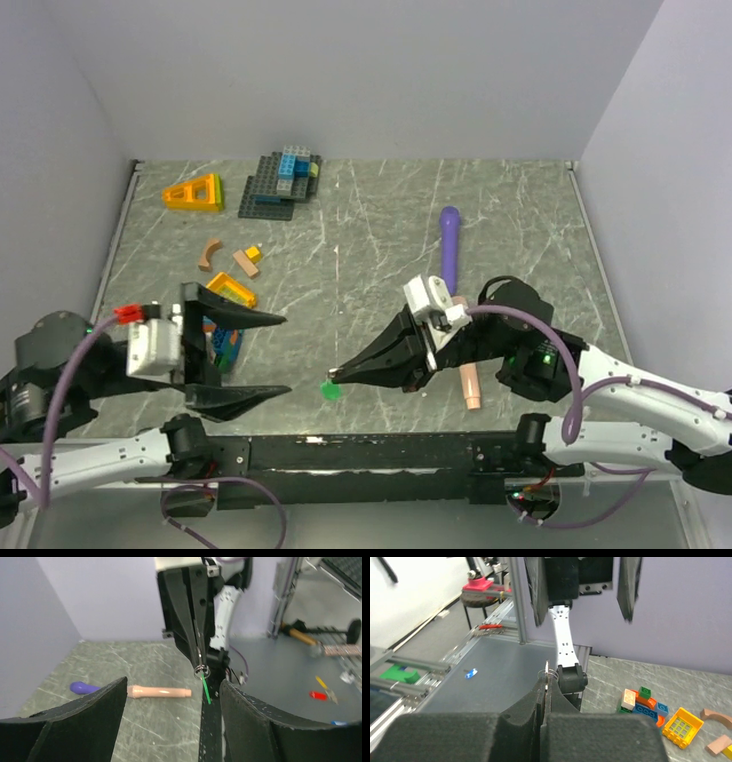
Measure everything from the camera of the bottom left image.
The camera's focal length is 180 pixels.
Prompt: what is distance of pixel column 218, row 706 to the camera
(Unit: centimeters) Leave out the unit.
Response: 60.7

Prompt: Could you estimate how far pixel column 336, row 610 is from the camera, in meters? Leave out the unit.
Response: 0.890

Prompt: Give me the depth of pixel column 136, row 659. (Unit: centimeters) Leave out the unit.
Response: 84.8

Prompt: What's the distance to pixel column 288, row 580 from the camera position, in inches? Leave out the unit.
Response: 26.7

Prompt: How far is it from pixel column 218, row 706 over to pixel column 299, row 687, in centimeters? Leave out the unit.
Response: 29.1

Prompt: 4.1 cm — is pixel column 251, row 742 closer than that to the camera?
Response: No.

